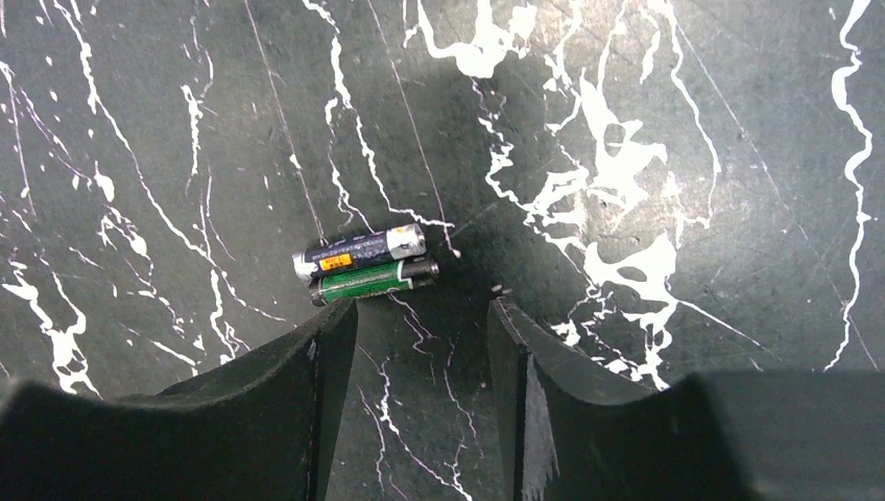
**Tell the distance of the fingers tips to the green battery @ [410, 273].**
around 1.4 centimetres

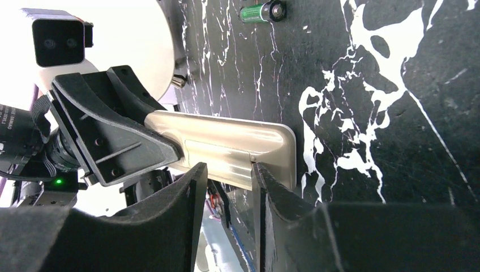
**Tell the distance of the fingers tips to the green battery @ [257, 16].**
around 8.9 centimetres

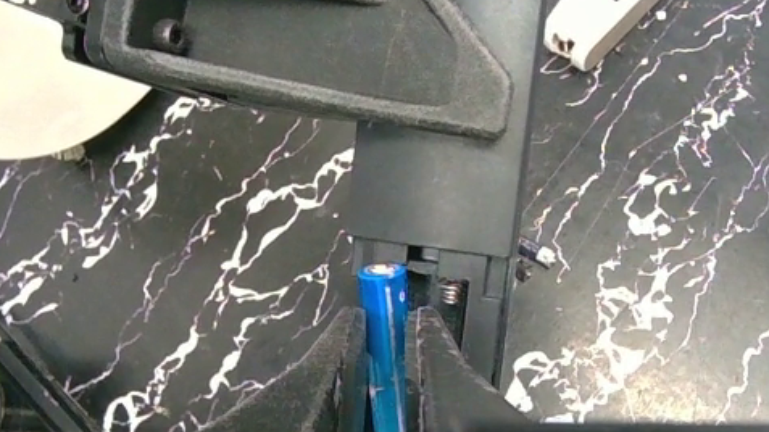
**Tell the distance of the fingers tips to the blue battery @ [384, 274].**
around 1.2 centimetres

